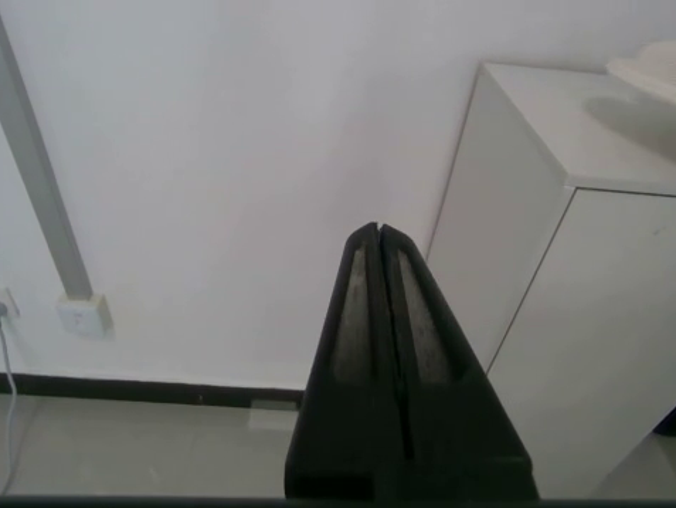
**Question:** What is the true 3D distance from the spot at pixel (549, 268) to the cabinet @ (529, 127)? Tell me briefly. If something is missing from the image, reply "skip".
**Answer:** The distance of the spot at pixel (549, 268) from the cabinet @ (529, 127) is about 10.9 centimeters.

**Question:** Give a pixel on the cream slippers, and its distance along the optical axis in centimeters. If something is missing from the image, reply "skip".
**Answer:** skip

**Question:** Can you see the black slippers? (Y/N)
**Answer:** N

